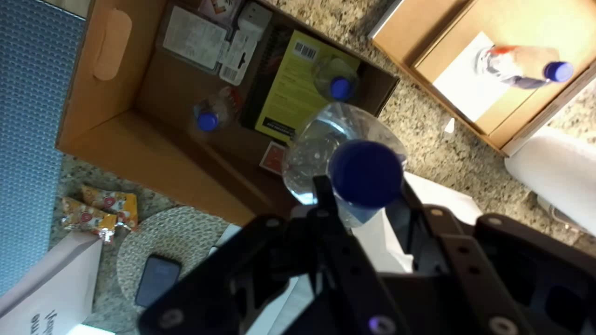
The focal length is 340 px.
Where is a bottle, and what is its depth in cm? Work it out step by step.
Location: (526, 66)
Edge pixels: (524, 45), (524, 88)
Apparent size = 88 - 45 = 43 px
True size ≈ 7.1 cm
Depth = focal length * true size / apparent size = 340 * 7.1 / 43 = 56.1 cm
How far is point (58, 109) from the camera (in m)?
1.607
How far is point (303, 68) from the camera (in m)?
0.655
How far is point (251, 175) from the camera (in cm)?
72.7
